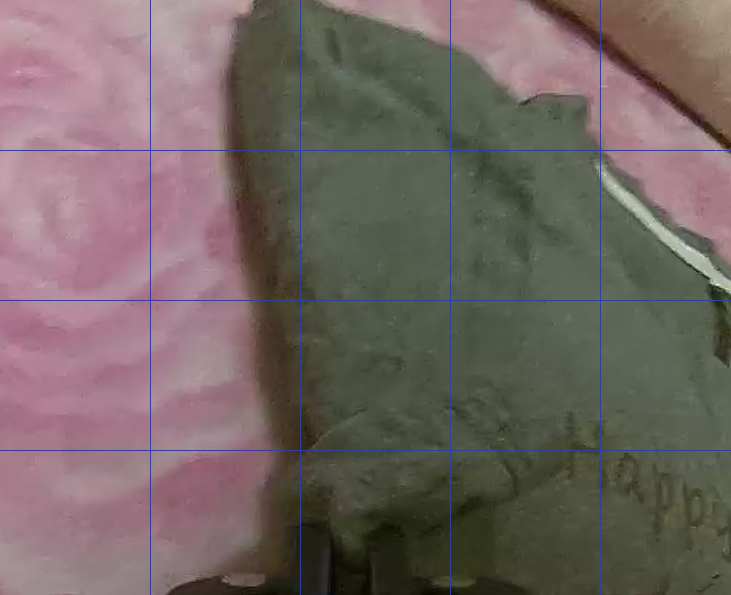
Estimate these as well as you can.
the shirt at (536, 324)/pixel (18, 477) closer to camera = pixel (18, 477)
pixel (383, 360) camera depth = 7.7 inches
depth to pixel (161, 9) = 8.8 inches
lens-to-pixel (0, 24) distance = 7.3 inches
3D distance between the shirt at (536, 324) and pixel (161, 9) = 5.7 inches
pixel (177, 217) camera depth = 7.5 inches
